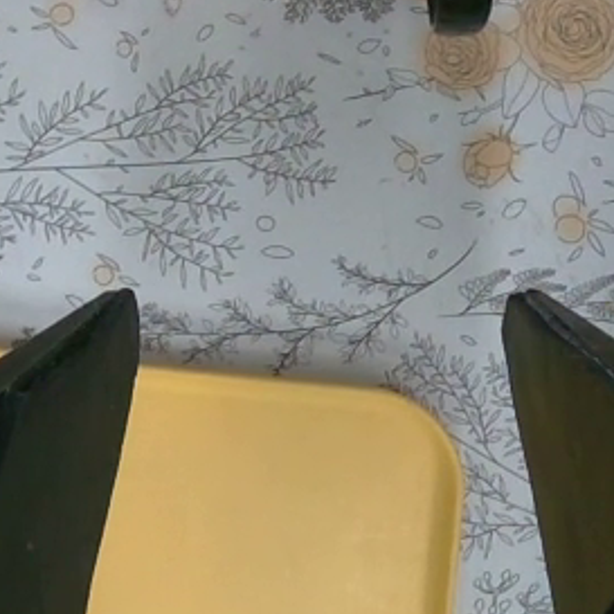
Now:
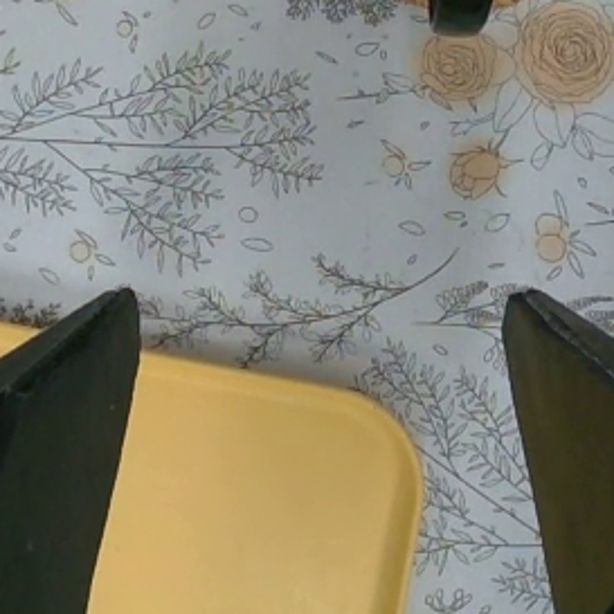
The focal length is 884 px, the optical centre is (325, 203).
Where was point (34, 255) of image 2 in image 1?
[59, 282]
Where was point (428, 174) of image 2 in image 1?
[441, 166]
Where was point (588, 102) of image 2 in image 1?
[596, 79]
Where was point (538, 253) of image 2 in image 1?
[558, 235]
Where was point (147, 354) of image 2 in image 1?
[177, 367]
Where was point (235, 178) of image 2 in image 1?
[249, 188]
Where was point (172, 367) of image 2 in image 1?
[202, 380]
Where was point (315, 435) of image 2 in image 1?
[352, 434]
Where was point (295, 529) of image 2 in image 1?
[341, 527]
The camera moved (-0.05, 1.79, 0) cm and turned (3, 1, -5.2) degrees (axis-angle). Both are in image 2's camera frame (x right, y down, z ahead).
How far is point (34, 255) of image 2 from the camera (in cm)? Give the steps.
In image 1: (59, 282)
Lens distortion: small
With the camera's turn undone = (59, 282) rotated by (-3, -1, 5.2) degrees = (32, 304)
Parallax in y = 304 − 255 = 49 px
Pixels from centre = 304 − 203 = 101 px
Depth = (focal length × move down − pixels from centre × move ahead) ÷ parallax = (884 × 1.79 − 101 × 0) ÷ 49 = (1582.36 − 0) ÷ 49 = 1582.36 ÷ 49 = 32.3 cm
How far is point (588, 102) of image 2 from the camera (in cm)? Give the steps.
In image 1: (596, 79)
Lens distortion: small
With the camera's turn undone = (596, 79) rotated by (-3, -1, 5.2) degrees = (586, 150)
Parallax in y = 150 − 102 = 48 px
Pixels from centre = 150 − 203 = -53 px
Depth = (focal length × move down − pixels from centre × move ahead) ÷ parallax = (884 × 1.79 − (-53) × 0) ÷ 48 = (1582.36 − 0) ÷ 48 = 1582.36 ÷ 48 = 33.0 cm
